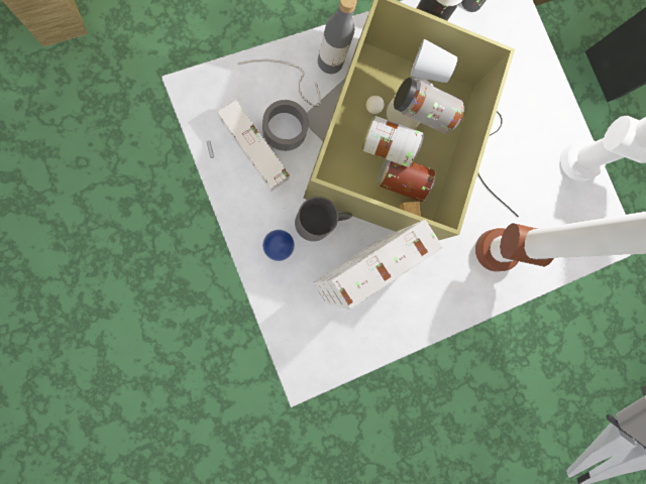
<question>Estimate depth: the ball at column 278, row 245. In cm, please. Just the number.</question>
<answer>94.9</answer>
<question>Need depth of the mug at column 318, row 218 from the camera. In cm, please. Just the number.</question>
<answer>102.8</answer>
<question>the depth at the can at column 407, row 179? In cm, please. Just the number.</question>
<answer>99.0</answer>
<question>how far away is pixel column 388, row 68 from the camera in this shot
In cm, please. Just the number.</question>
<answer>108.5</answer>
